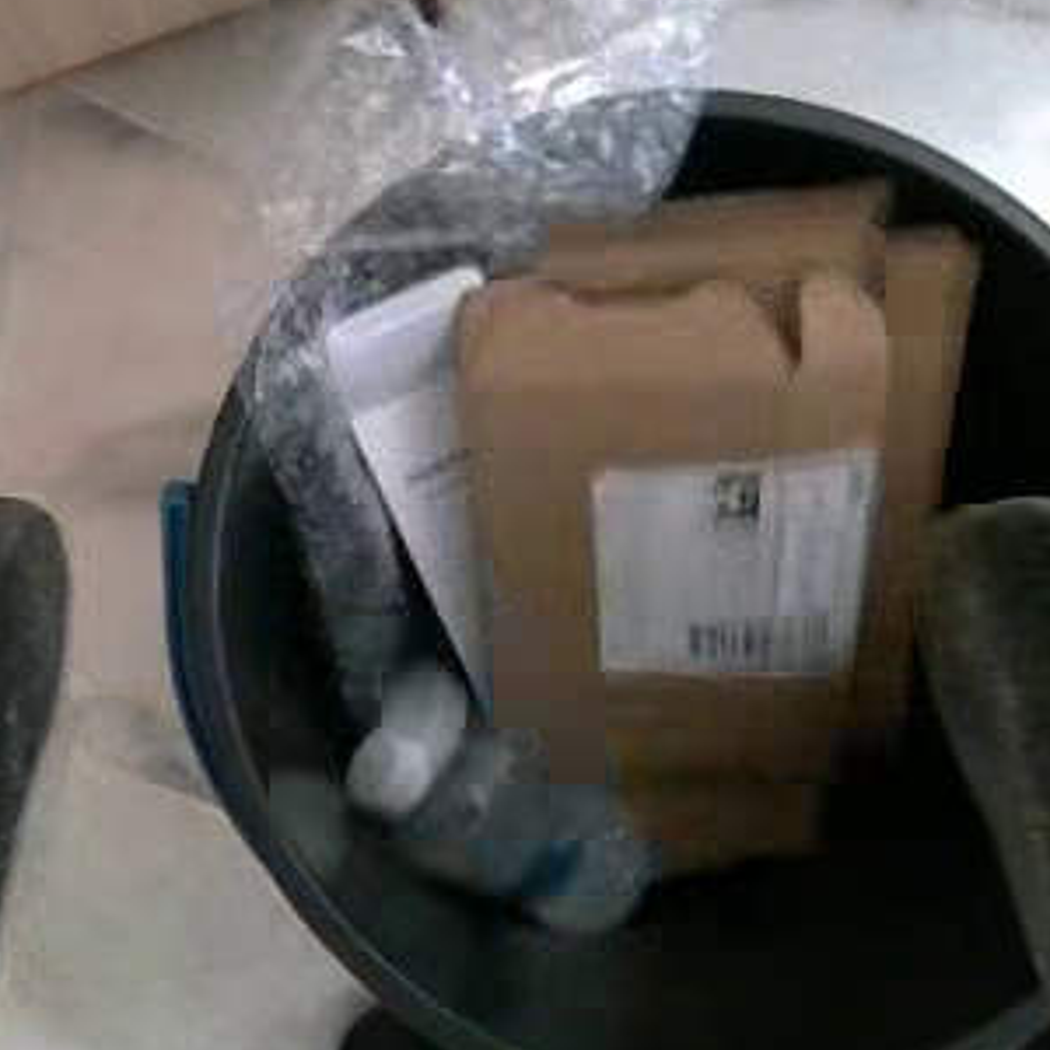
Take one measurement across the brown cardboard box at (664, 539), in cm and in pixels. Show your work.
True span ≈ 12.7 cm
Opposite edges: (484, 544), (866, 535)
Span in the image = √((866 - 484)² + (544 - 535)²) = 382 px
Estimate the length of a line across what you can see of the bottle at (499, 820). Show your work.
True span ≈ 12.0 cm
Opposite edges: (376, 725), (625, 918)
Span in the image = √((625 - 376)² + (918 - 725)²) = 315 px
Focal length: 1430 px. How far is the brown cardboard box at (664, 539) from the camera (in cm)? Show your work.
Distance = focal length × true span / span in the image = 1430 × 12.7 / 382 = 47.5 cm
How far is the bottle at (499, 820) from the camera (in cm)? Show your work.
Distance = focal length × true span / span in the image = 1430 × 12.0 / 315 = 54.5 cm
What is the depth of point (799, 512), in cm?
47.0
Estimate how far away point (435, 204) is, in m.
0.424
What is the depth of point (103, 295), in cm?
74.4
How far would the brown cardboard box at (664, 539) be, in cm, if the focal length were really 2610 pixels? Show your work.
Distance = focal length × true span / span in the image = 2610 × 12.7 / 382 = 86.8 cm
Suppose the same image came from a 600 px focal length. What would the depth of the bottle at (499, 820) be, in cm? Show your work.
Distance = focal length × true span / span in the image = 600 × 12.0 / 315 = 22.9 cm
